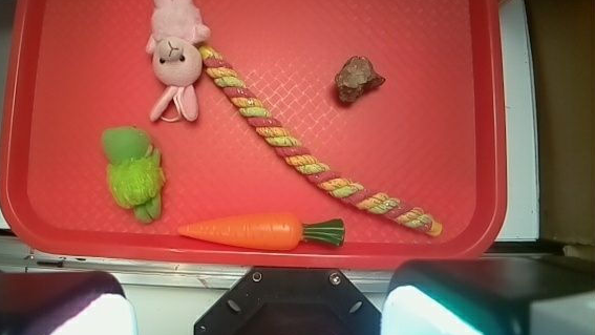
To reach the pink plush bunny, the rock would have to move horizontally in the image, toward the left.
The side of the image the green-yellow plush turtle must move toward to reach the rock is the right.
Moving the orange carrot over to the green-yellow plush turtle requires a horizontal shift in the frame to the left.
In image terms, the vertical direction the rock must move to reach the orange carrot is down.
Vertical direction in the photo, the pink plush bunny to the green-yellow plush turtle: down.
